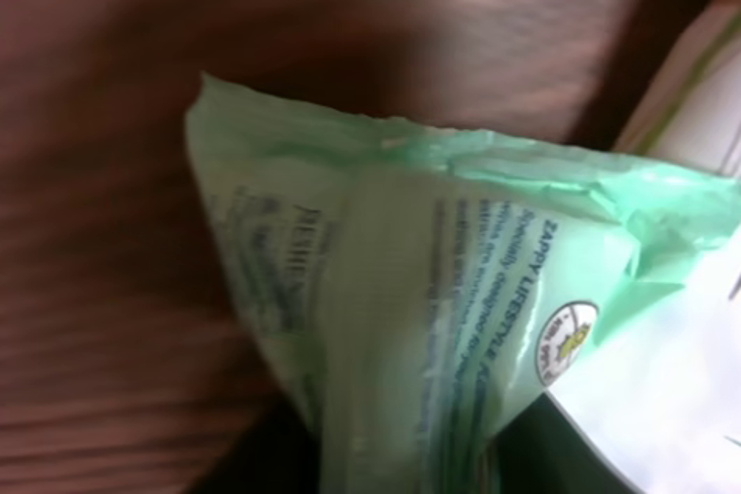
Operator: The teal packet — how much sideways and how much up or down to line up? Answer in a sentence.
Robot: To aim the arm at the teal packet, jog it 6 mm to the right and 38 mm up.
